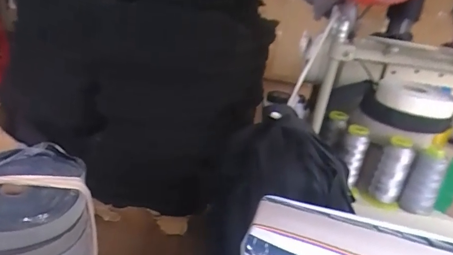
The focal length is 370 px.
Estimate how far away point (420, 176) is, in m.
0.579
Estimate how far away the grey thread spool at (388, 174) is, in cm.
62.1
